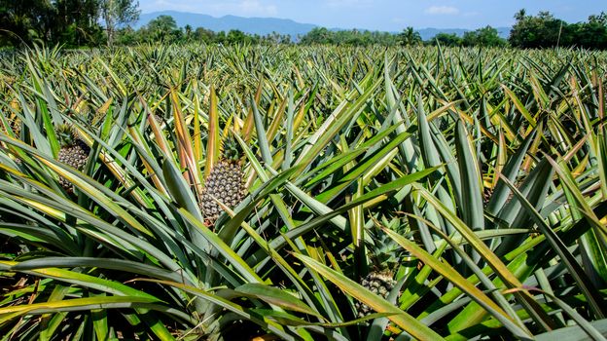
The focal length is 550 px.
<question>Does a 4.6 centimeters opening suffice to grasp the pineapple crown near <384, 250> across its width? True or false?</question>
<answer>False.</answer>
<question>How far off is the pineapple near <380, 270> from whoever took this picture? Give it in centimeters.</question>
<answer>Approximately 150.5 centimeters.</answer>
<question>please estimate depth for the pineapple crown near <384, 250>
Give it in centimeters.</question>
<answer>The depth is 149.5 centimeters.</answer>
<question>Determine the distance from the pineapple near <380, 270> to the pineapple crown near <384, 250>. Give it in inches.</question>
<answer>Approximately 2.2 inches.</answer>
